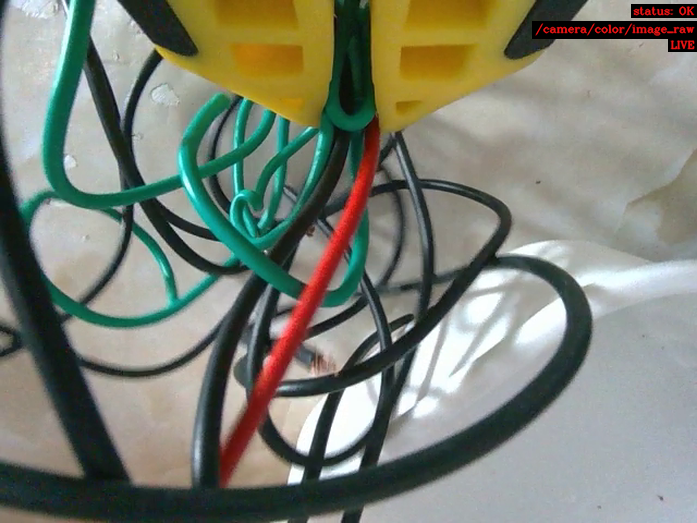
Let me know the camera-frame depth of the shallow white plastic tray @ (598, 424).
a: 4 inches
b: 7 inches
b
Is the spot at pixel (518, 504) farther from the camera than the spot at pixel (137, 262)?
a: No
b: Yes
b
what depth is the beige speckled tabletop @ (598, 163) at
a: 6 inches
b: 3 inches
a
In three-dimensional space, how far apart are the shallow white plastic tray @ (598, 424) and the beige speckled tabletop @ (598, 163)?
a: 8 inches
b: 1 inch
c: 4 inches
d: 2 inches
c
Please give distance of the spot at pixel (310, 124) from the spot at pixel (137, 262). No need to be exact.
3 inches.
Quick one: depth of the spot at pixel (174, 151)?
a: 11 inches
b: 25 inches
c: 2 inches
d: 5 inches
d
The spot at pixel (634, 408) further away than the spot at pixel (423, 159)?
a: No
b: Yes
b
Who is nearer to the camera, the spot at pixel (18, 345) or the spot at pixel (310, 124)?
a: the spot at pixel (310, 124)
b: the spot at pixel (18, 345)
a
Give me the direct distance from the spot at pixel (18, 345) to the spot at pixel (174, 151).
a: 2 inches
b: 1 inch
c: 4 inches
c
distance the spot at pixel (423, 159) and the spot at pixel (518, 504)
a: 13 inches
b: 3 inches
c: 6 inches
c
